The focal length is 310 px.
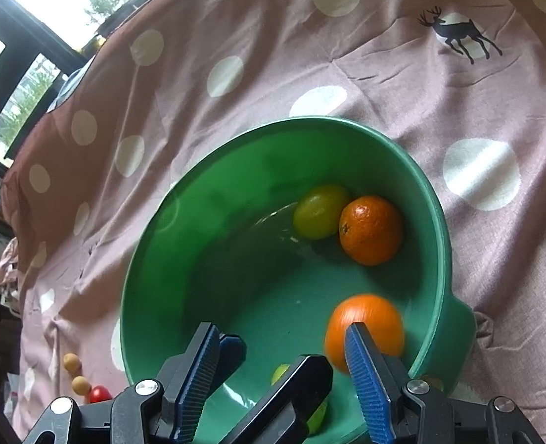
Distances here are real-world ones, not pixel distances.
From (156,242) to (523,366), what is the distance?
25.7 centimetres

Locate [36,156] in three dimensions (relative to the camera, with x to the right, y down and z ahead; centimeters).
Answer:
(-51.9, -15.9, 51.3)

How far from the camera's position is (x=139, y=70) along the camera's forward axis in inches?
17.27

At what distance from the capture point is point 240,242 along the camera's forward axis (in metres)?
0.25

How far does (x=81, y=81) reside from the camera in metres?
0.46

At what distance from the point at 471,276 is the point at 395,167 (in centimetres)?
8.3

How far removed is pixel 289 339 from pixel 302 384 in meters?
0.11

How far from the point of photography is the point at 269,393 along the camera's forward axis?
83mm

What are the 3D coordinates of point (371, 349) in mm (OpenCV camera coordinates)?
(32, 41, 90)

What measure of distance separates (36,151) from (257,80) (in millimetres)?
513

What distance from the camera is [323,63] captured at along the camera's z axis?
339mm

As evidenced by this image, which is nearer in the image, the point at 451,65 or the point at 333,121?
the point at 333,121

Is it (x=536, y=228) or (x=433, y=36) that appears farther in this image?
(x=433, y=36)

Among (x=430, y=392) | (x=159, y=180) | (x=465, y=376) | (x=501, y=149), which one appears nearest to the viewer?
(x=430, y=392)

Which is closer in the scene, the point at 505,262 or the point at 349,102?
the point at 505,262

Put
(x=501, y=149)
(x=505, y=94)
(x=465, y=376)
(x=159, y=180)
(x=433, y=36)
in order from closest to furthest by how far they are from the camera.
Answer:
1. (x=465, y=376)
2. (x=501, y=149)
3. (x=505, y=94)
4. (x=433, y=36)
5. (x=159, y=180)

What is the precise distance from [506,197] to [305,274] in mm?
157

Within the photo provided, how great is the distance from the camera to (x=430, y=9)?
265 millimetres

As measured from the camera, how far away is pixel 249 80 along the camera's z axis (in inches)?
15.12

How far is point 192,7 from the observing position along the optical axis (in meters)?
0.41

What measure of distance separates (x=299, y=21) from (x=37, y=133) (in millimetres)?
560

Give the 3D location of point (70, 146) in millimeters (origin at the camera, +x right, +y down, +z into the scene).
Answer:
(-405, -160, 503)

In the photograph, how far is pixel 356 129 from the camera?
157 mm
